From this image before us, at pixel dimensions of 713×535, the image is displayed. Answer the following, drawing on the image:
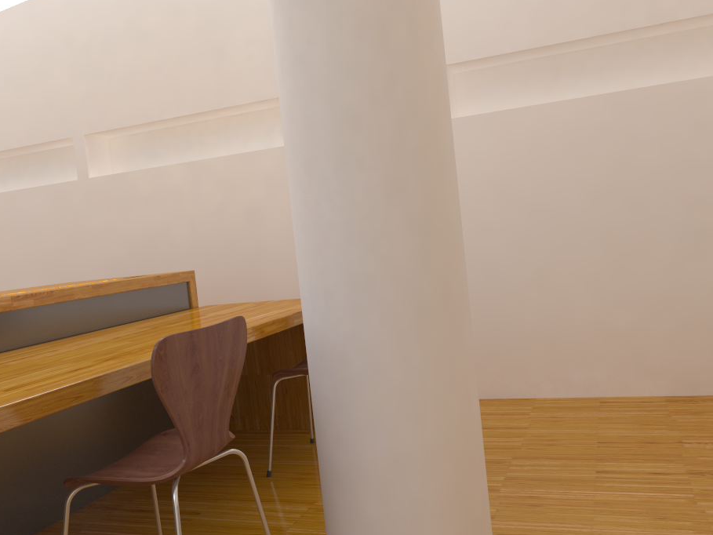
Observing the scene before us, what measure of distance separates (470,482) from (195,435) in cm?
66

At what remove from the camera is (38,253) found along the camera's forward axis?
433cm

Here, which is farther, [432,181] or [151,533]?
[151,533]

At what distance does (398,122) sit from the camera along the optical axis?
157 cm

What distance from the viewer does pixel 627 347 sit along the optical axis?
10.5ft

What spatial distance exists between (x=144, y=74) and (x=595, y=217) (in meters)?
2.58

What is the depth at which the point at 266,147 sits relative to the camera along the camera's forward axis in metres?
3.98

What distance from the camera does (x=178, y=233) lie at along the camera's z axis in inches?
156

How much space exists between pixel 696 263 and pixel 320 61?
2214 mm

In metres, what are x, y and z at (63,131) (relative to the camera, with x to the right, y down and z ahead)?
(-1.78, -0.83, 4.19)

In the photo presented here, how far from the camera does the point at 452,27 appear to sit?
3.36 m

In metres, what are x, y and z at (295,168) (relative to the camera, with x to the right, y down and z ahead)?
(-0.15, -0.24, 1.67)

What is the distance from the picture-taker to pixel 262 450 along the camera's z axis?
2939 mm

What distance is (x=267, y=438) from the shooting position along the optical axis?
10.3ft

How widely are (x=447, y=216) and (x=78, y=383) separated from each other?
92cm

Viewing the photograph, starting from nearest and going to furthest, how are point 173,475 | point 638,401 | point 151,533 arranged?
point 173,475 → point 151,533 → point 638,401

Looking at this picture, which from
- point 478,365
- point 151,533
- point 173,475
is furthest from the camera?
point 478,365

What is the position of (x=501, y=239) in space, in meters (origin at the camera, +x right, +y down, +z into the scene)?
(0.70, -0.13, 3.35)

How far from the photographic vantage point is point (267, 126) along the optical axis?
13.0ft

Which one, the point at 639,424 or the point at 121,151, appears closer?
the point at 639,424

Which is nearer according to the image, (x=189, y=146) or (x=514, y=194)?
(x=514, y=194)

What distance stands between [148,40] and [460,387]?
123 inches

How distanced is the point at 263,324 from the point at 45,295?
2.63 feet
